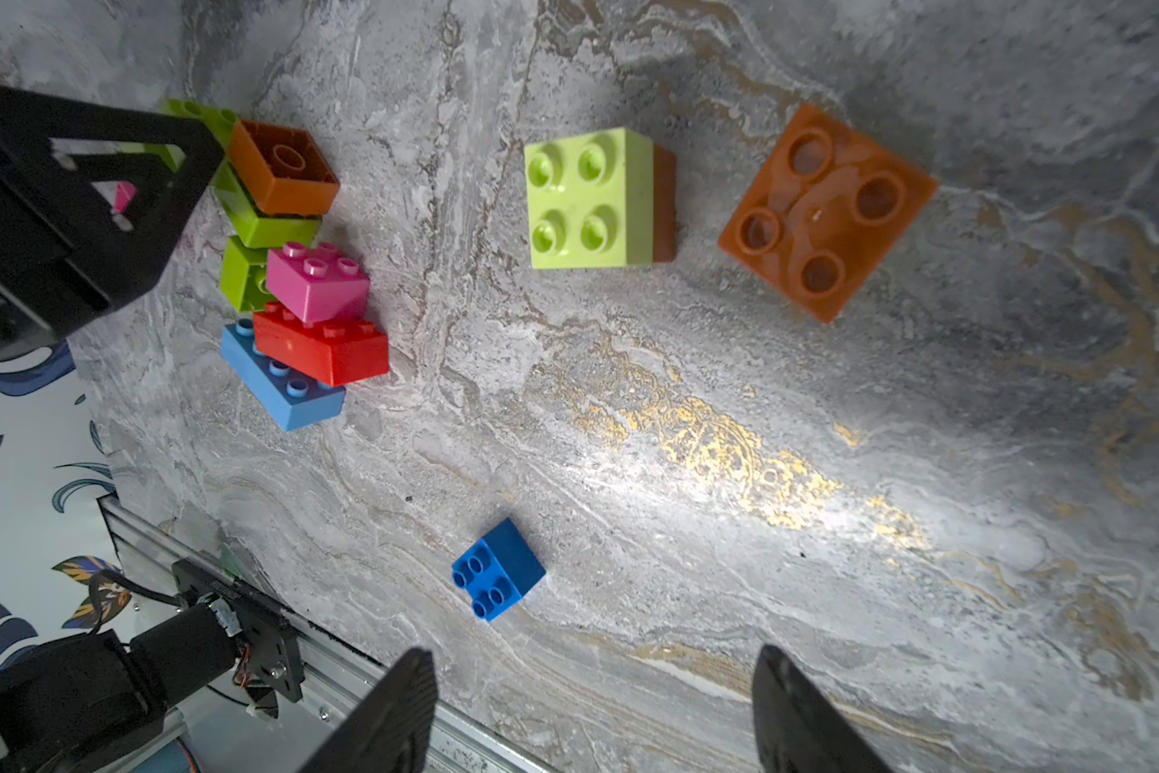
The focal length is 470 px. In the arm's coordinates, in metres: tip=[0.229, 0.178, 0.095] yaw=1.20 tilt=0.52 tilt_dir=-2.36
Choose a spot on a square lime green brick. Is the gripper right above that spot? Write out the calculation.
Square lime green brick: pixel (590, 175)
Spot straight below the gripper: (713, 498)
Gap right in the picture ≈ -0.028 m
Gap up in the picture ≈ 0.097 m
Picture right, in the arm's axes = (cos(yaw), sin(yaw)) = (cos(1.20), sin(1.20)) = (0.362, 0.932)
Picture up, in the arm's axes = (-sin(yaw), cos(yaw)) = (-0.932, 0.362)
Move = gap right · picture right + gap up · picture up = -0.028 · (0.362, 0.932) + 0.097 · (-0.932, 0.362) = (-0.101, 0.009) m
Target = tip + move = (0.229, 0.178) + (-0.101, 0.009) = (0.128, 0.187) m
Distance to move = √((-0.101)² + 0.009²) = 0.101 m
Lined up (within 0.02 m)? 0.101 ≥ 0.02, so no
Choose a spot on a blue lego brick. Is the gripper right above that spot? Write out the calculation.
Blue lego brick: pixel (302, 402)
Spot straight below the gripper: (713, 498)
Gap right in the picture ≈ -0.211 m
Gap up in the picture ≈ 0.013 m
Picture right, in the arm's axes = (cos(yaw), sin(yaw)) = (cos(1.20), sin(1.20)) = (0.362, 0.932)
Picture up, in the arm's axes = (-sin(yaw), cos(yaw)) = (-0.932, 0.362)
Move = gap right · picture right + gap up · picture up = -0.211 · (0.362, 0.932) + 0.013 · (-0.932, 0.362) = (-0.088, -0.192) m
Target = tip + move = (0.229, 0.178) + (-0.088, -0.192) = (0.141, -0.014) m
Distance to move = √((-0.088)² + (-0.192)²) = 0.211 m
Lined up (within 0.02 m)? 0.211 ≥ 0.02, so no
